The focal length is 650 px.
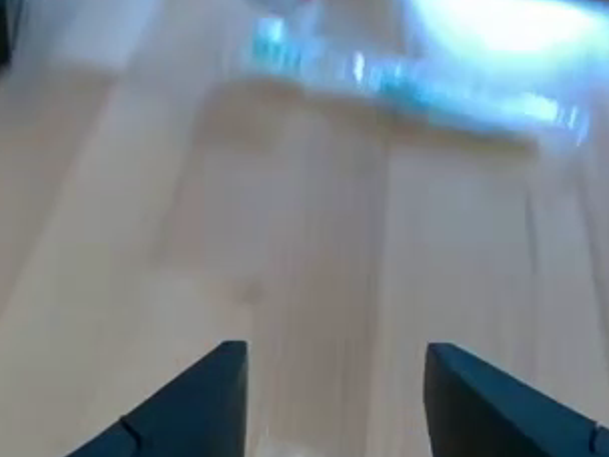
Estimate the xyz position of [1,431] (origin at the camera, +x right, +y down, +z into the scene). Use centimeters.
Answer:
(-10.2, 6.8, 20.9)

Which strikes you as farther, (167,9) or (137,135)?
(167,9)

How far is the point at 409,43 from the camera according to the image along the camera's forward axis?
38.6 cm

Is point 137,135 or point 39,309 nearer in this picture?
point 39,309

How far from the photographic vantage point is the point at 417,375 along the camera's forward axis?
24.5 cm

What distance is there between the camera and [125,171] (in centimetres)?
29.2

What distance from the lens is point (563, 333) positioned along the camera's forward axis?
0.27 metres

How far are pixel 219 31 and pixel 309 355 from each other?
0.690 ft

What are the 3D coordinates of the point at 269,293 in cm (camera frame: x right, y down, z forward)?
(-1.4, 2.6, 26.0)

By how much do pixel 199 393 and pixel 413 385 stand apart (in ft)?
0.57

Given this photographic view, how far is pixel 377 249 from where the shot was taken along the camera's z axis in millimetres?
282

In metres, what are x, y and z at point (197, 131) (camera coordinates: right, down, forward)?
(-0.052, -0.047, 0.314)

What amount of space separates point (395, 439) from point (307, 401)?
0.110 feet

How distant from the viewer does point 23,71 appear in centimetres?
32.8

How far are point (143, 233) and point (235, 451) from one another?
193 mm

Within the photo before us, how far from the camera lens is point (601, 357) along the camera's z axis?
0.26m

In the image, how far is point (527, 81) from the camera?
37.6 cm

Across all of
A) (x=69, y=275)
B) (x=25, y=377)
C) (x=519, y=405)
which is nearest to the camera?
(x=519, y=405)

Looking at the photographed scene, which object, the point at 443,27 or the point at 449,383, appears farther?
the point at 443,27

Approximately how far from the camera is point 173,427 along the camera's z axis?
71mm

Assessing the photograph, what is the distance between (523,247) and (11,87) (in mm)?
258

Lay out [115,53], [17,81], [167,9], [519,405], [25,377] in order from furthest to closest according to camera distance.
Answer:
[167,9]
[115,53]
[17,81]
[25,377]
[519,405]

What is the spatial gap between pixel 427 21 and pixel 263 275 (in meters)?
0.22
